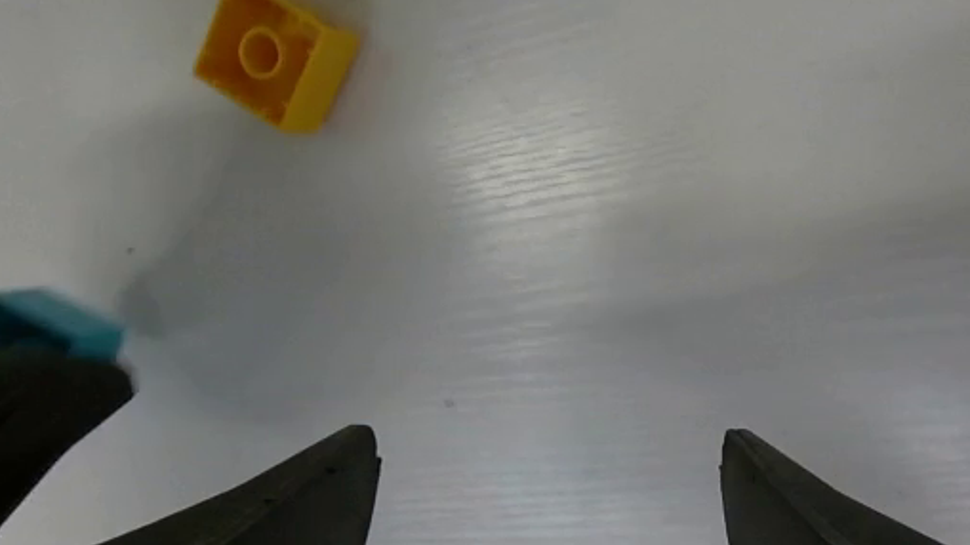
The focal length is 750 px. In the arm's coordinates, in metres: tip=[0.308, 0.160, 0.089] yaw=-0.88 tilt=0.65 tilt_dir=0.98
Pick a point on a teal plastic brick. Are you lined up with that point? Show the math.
Teal plastic brick: at (35, 317)
Where the gripper would land if lowered straight down: (613, 348)
Error right in the image ≈ -0.165 m
Error up in the image ≈ 0.011 m
Image right, in the arm's axes = (cos(yaw), sin(yaw)) = (cos(-0.88), sin(-0.88)) = (0.637, -0.771)
Image up, in the arm's axes = (-sin(yaw), cos(yaw)) = (0.771, 0.637)
Move = error right * image right + error up * image up = -0.165 * (0.637, -0.771) + 0.011 * (0.771, 0.637) = (-0.097, 0.134) m
Target = tip + move = (0.308, 0.160) + (-0.097, 0.134) = (0.211, 0.294) m
Length of the move = sqrt((-0.097)^2 + 0.134^2) = 0.165 m
Lined up (within 0.02 m)? 0.165 >= 0.02, so no
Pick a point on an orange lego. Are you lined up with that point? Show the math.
Orange lego: at (267, 54)
Where the gripper would land if lowered straight down: (613, 348)
Error right in the image ≈ -0.095 m
Error up in the image ≈ 0.083 m
Image right, in the arm's axes = (cos(yaw), sin(yaw)) = (cos(-0.88), sin(-0.88)) = (0.637, -0.771)
Image up, in the arm's axes = (-sin(yaw), cos(yaw)) = (0.771, 0.637)
Move = error right * image right + error up * image up = -0.095 * (0.637, -0.771) + 0.083 * (0.771, 0.637) = (0.003, 0.126) m
Target = tip + move = (0.308, 0.160) + (0.003, 0.126) = (0.311, 0.286) m
Length of the move = sqrt(0.003^2 + 0.126^2) = 0.126 m
Lined up (within 0.02 m)? 0.126 >= 0.02, so no
